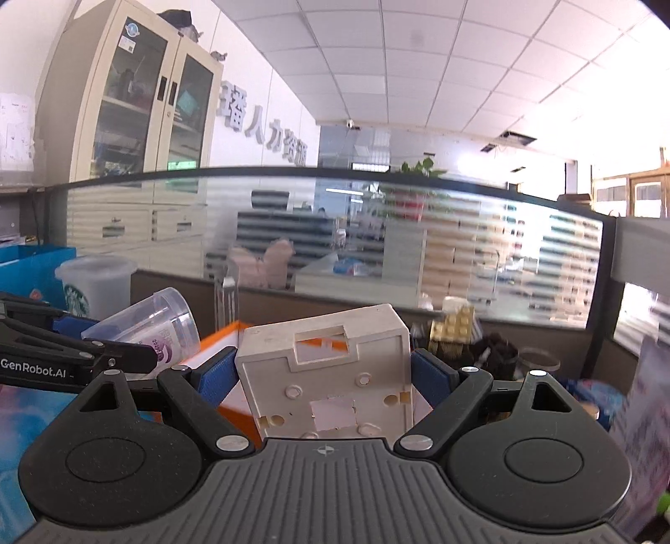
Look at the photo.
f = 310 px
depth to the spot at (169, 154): 1175 millimeters
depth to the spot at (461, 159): 4567 millimeters
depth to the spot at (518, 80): 2201 millimeters
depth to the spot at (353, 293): 522 millimeters
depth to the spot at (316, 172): 501 millimeters
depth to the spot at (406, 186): 472 millimeters
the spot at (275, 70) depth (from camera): 2884 millimeters
